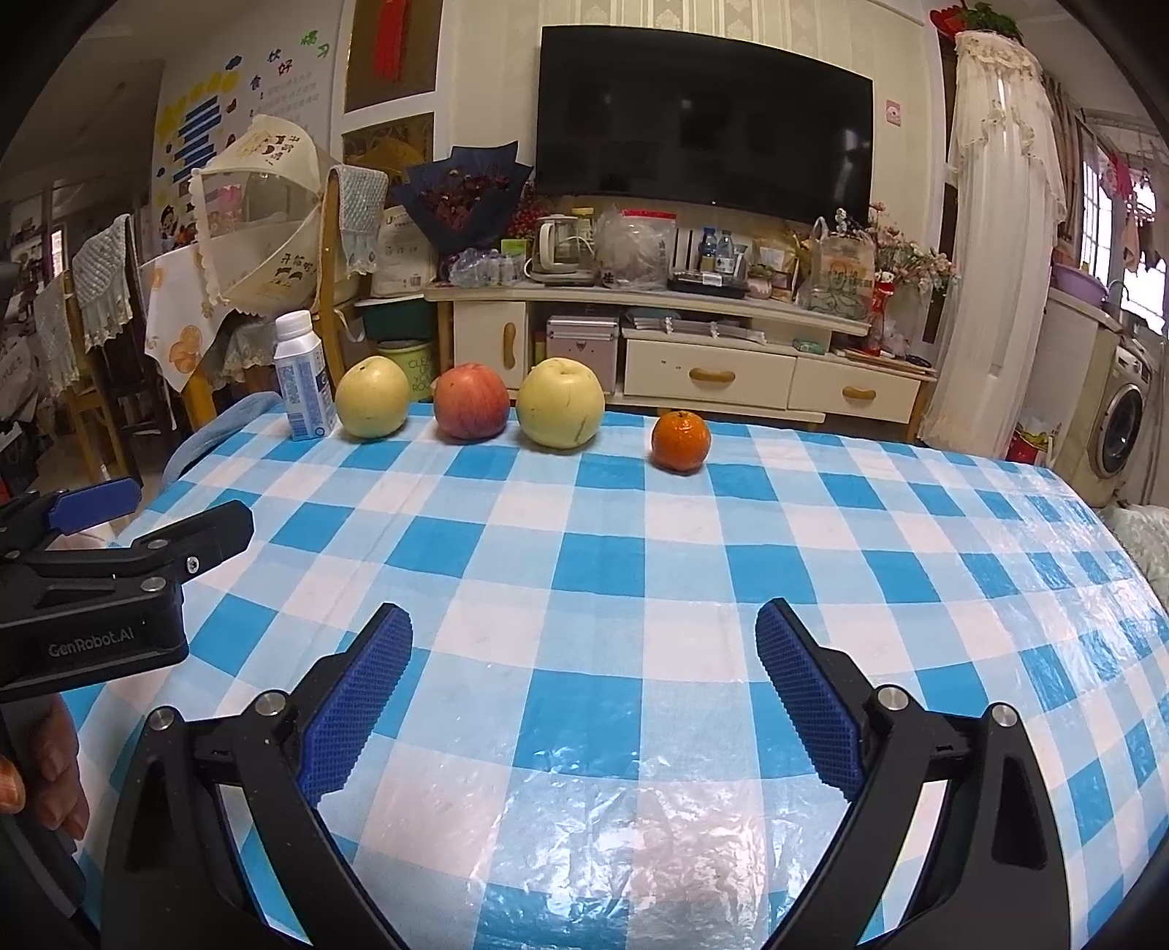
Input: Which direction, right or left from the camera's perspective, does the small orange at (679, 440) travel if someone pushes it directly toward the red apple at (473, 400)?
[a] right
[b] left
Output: [b]
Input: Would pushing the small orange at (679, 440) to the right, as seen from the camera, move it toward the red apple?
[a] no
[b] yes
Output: [a]
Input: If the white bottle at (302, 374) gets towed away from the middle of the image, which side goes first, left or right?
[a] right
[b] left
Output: [b]
